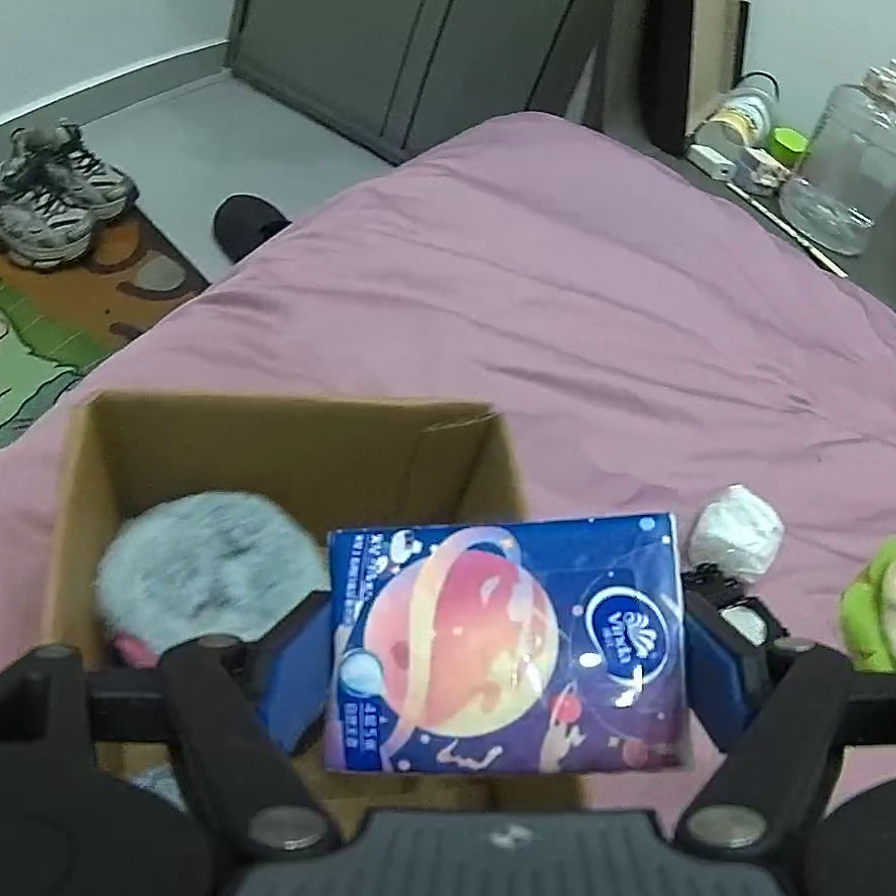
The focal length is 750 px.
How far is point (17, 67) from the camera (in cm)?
96.3
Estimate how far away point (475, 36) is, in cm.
118.4
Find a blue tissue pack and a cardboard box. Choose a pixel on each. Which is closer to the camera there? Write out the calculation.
Blue tissue pack: at (519, 646), depth ~ 12.7 cm
Cardboard box: at (335, 460), depth ~ 27.7 cm
Compare the depths: 12.7 < 27.7
Answer: blue tissue pack
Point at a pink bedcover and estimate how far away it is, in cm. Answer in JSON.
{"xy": [659, 351], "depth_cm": 48.3}
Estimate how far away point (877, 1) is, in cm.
85.9
